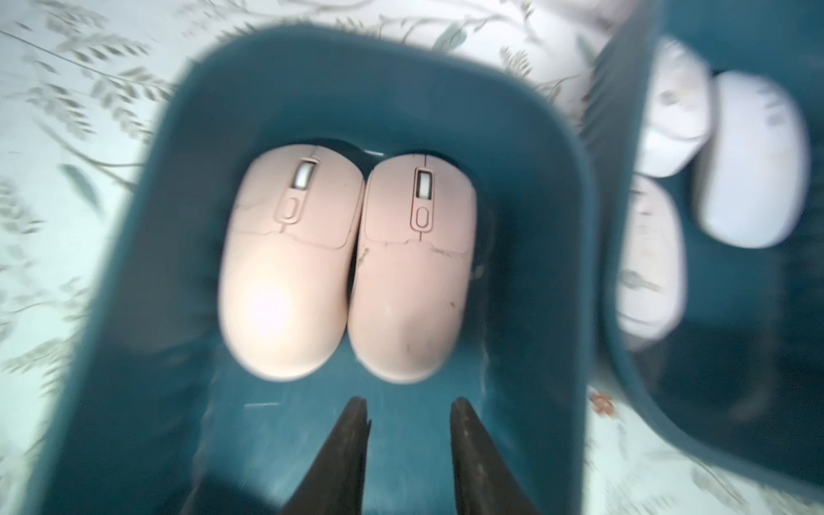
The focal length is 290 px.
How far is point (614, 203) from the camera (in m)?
0.119
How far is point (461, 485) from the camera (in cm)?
7.8
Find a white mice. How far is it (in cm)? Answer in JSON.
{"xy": [296, 215], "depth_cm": 13.6}
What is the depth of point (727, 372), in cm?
17.7
